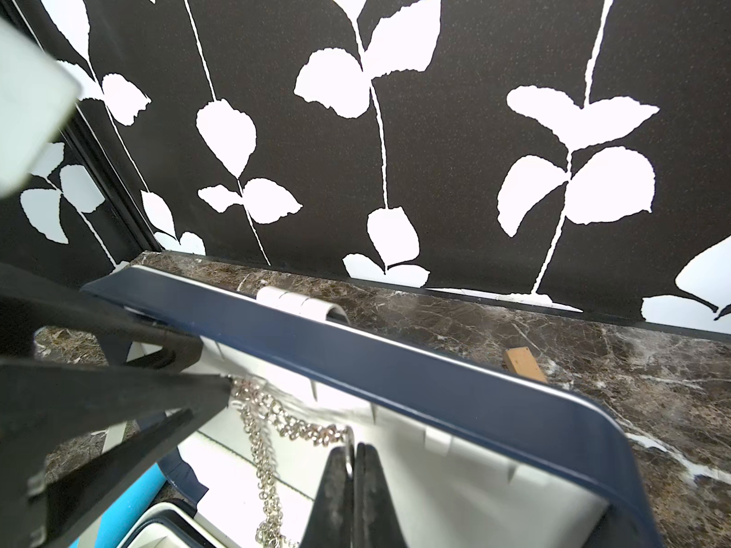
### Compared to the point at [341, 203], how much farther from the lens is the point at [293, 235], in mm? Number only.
67

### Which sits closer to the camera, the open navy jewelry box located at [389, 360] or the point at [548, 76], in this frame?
open navy jewelry box located at [389, 360]

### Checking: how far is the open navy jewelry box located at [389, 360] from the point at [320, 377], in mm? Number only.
22

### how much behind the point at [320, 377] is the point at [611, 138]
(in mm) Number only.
190

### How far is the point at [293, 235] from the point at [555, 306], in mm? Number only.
375

